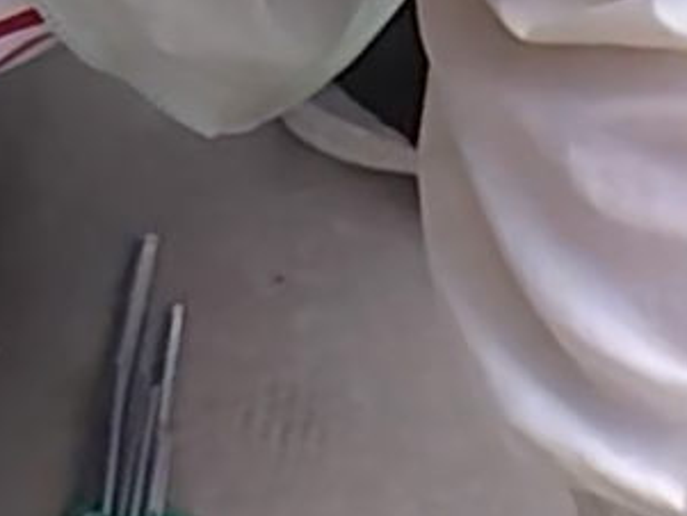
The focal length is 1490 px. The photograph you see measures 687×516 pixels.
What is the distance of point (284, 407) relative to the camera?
648 millimetres

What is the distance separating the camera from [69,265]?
682 mm

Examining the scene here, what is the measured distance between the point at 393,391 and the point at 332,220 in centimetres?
9.9

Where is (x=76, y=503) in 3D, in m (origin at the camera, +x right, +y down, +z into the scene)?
(-0.107, 0.098, 0.591)

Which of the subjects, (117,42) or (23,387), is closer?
(117,42)

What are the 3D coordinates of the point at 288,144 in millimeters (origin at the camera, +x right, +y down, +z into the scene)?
(-27, -56, 737)

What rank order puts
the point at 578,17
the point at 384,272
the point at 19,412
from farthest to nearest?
the point at 384,272 → the point at 19,412 → the point at 578,17

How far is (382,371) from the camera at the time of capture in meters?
0.672

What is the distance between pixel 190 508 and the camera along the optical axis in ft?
2.007

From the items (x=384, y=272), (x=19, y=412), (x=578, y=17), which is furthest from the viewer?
(x=384, y=272)

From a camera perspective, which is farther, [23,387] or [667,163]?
[23,387]

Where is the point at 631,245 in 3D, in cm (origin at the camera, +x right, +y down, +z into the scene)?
(6.0, -0.3, 32.1)

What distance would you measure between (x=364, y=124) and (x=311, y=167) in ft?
0.112

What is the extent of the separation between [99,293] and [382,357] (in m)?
0.132

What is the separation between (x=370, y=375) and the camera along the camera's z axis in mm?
668

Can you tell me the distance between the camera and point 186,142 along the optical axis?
0.726 meters

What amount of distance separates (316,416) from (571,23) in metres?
0.360

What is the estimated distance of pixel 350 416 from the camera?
0.653 metres

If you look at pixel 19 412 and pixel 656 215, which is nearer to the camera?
pixel 656 215

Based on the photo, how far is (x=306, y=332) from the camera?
678 mm

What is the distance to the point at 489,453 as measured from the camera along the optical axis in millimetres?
656

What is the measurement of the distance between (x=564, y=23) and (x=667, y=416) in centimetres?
8.4

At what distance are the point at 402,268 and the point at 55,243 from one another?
16.4cm
